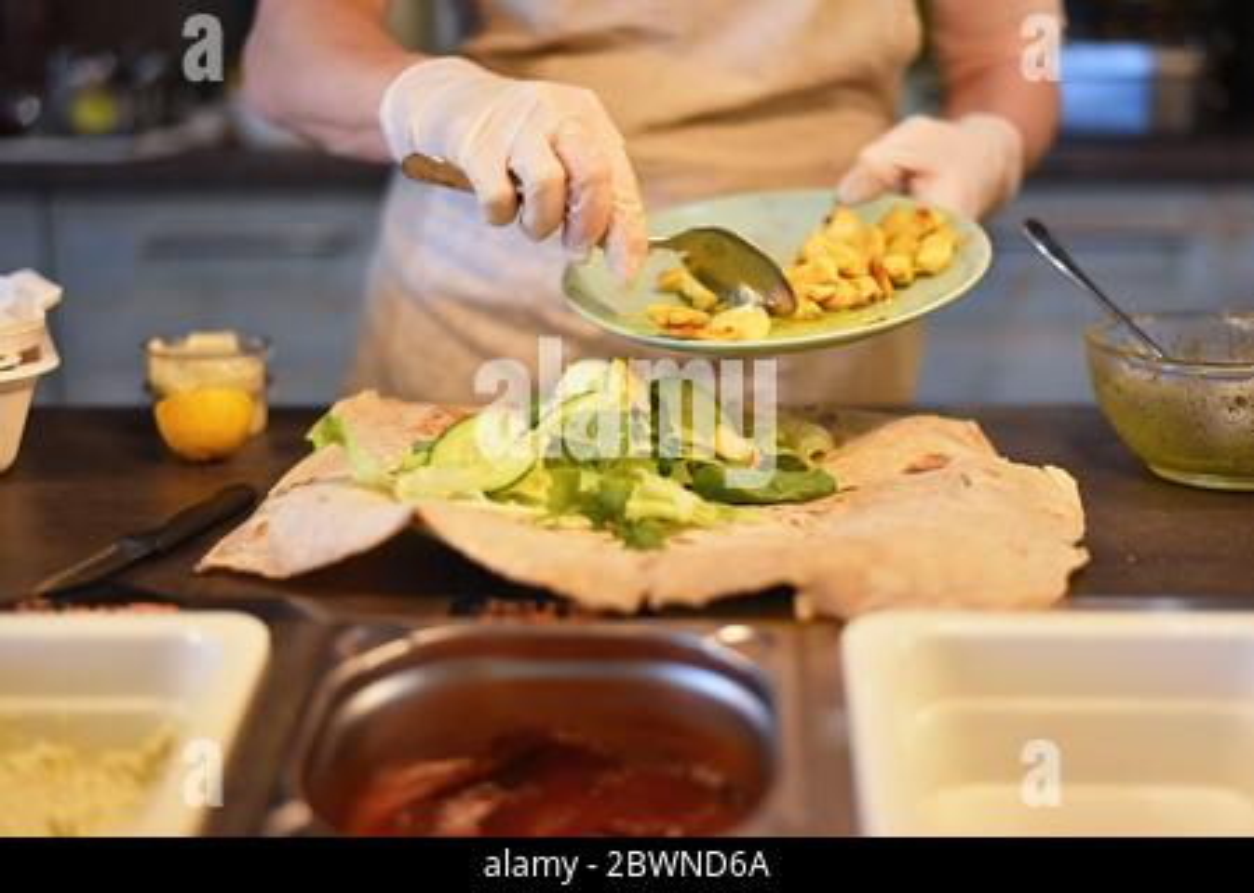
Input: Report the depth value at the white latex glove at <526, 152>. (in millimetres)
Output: Around 1444 mm
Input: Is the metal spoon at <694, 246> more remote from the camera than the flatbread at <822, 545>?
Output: Yes
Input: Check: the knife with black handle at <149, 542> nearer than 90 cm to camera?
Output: No
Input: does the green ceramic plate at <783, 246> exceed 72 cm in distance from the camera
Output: Yes
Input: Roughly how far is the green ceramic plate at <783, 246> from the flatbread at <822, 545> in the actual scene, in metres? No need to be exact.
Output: Around 0.36 m
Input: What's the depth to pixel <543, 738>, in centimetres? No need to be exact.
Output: Around 122 cm
